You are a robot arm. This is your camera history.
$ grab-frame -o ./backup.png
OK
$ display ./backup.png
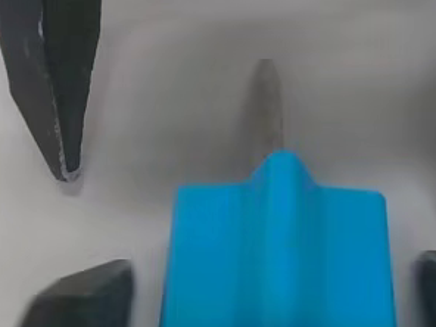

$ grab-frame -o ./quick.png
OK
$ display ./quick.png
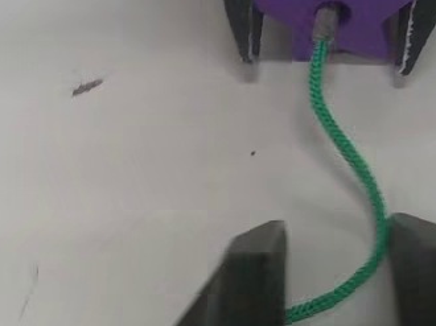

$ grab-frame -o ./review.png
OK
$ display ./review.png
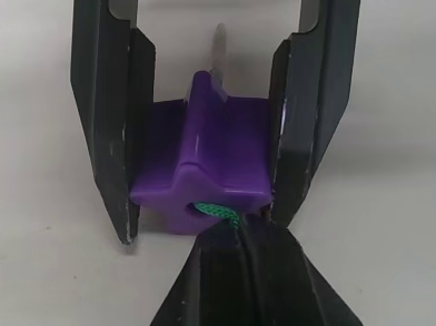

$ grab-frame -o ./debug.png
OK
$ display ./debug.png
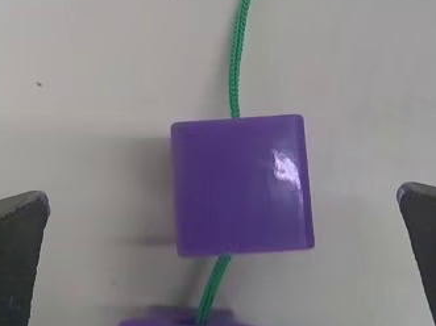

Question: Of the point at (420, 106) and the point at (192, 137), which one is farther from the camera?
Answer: The point at (420, 106)

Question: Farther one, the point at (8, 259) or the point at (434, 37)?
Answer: The point at (434, 37)

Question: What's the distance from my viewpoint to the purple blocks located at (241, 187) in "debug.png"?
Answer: 4.0 in

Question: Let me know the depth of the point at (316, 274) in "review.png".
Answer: 3.0 in

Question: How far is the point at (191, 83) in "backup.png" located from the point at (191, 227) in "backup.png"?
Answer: 1.8 in

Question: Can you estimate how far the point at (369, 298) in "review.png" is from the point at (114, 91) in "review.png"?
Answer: 2.9 in

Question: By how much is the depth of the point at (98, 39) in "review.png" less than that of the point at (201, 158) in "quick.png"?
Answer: 0.8 in

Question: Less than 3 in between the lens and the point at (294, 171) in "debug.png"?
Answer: No

